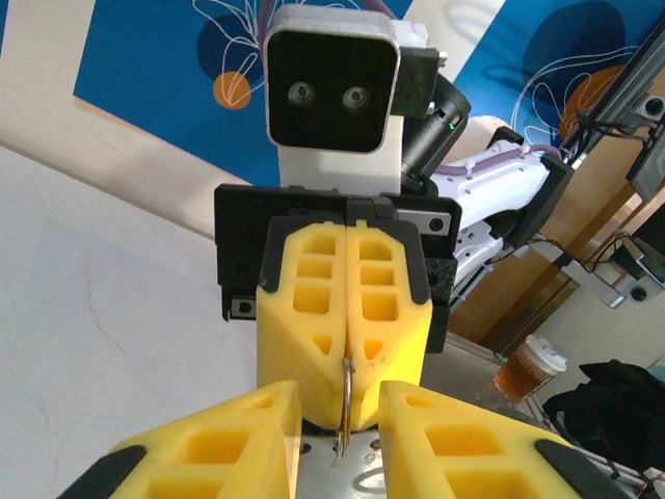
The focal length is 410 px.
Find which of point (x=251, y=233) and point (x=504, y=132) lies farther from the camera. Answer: Point (x=504, y=132) is further away.
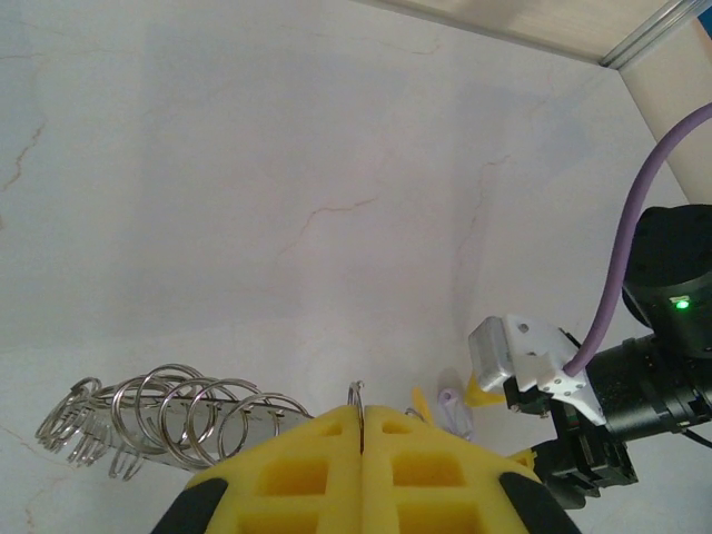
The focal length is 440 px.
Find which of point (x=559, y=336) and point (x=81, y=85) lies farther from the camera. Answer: Point (x=81, y=85) is further away.
